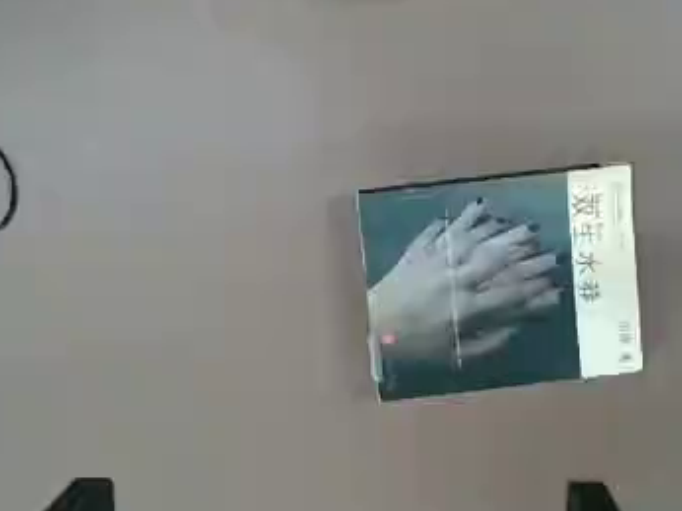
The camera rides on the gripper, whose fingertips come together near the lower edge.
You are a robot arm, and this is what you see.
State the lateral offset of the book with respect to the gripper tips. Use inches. 3.4 to the right
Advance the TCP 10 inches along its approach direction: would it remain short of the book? Yes.
